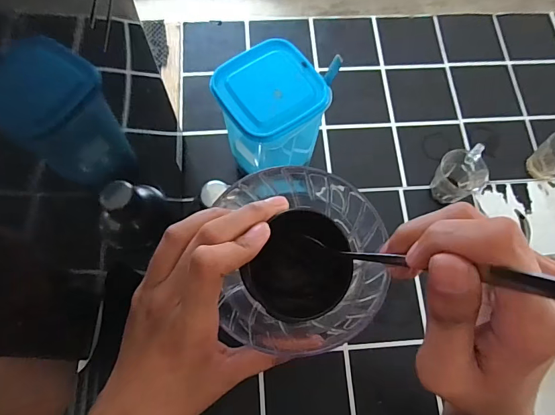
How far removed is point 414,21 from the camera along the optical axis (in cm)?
63.7

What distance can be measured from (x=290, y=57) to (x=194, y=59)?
258mm

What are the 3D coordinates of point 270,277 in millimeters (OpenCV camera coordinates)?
(-5, 48, 259)

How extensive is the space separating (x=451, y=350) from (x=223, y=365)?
0.424ft

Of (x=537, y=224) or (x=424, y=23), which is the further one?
(x=424, y=23)

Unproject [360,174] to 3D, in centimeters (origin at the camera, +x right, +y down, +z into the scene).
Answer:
(11.3, -4.3, 53.7)

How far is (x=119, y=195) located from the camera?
0.426 metres

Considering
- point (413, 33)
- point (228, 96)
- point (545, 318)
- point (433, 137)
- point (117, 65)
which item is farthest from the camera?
point (413, 33)

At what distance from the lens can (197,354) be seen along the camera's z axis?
0.676ft

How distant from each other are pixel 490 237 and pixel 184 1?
1.609 m

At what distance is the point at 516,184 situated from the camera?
1.765 feet

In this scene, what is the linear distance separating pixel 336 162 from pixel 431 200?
5.44 inches

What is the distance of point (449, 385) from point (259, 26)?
23.53 inches

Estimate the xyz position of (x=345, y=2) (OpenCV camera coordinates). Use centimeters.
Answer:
(35.8, -106.9, 212.4)

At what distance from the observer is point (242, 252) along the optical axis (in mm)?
201

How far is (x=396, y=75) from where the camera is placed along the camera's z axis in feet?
1.943

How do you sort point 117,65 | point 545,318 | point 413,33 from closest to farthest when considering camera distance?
1. point 545,318
2. point 117,65
3. point 413,33

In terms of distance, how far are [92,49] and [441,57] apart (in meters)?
0.492

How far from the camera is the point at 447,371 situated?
0.158 metres

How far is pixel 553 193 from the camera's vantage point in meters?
0.528

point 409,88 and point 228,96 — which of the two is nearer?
point 228,96

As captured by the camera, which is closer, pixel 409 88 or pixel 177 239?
pixel 177 239

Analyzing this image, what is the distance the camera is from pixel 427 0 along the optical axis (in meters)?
2.119
